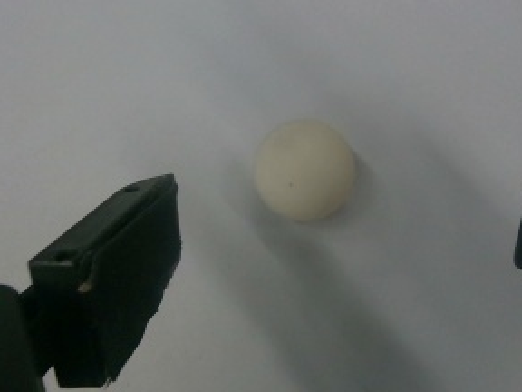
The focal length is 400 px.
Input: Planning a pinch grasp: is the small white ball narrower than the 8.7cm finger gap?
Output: Yes
